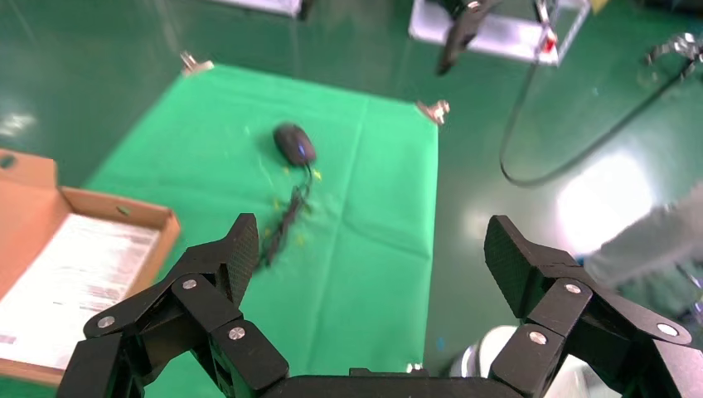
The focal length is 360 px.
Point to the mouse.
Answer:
[295,143]

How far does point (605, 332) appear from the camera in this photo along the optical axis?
9.8cm

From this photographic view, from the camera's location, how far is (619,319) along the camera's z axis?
0.318 feet

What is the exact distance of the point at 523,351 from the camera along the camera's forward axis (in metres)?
0.08
